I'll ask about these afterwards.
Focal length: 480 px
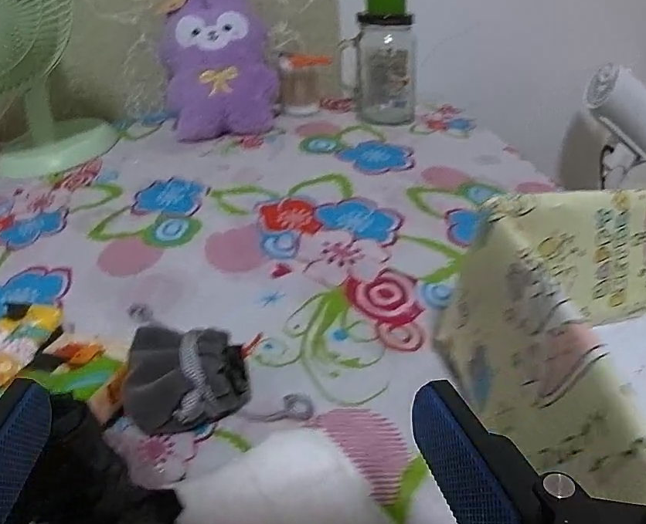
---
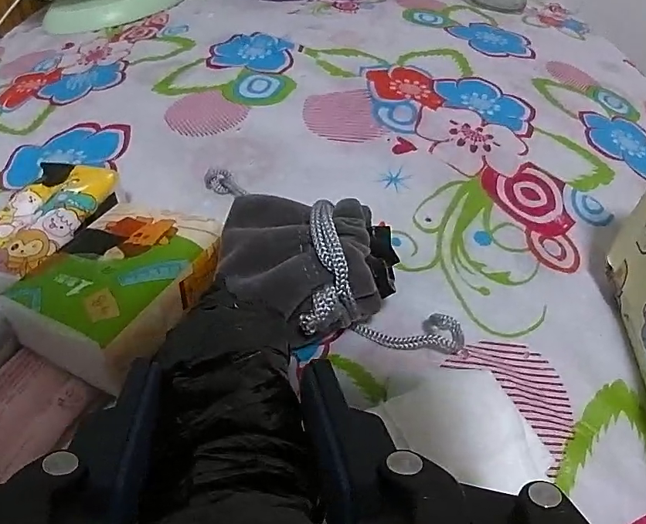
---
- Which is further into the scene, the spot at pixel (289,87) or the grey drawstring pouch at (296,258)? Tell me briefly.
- It's the spot at pixel (289,87).
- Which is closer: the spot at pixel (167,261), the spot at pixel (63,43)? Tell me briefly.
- Closer: the spot at pixel (167,261)
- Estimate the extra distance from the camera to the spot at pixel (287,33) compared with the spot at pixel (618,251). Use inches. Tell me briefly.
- 7.9 in, approximately.
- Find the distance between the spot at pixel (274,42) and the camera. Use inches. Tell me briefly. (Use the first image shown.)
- The depth is 25.2 in.
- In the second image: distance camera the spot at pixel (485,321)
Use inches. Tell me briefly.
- Roughly 7.0 in.
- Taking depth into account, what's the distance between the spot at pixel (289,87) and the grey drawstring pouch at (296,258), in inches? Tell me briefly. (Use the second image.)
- About 7.5 in apart.
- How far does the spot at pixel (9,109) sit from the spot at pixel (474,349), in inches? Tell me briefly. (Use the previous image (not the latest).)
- Somewhere around 28.9 in.
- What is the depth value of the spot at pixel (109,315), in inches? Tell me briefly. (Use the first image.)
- The spot at pixel (109,315) sits about 11.4 in away.
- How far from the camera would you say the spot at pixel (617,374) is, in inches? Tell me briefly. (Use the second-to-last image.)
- 4.7 in.
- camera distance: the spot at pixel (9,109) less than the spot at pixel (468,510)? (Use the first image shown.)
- no
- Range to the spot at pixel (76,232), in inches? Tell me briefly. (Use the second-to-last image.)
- About 14.9 in.
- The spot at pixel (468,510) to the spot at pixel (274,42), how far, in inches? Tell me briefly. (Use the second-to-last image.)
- ~26.5 in
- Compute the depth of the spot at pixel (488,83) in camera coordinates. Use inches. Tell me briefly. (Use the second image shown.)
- It's 12.6 in away.
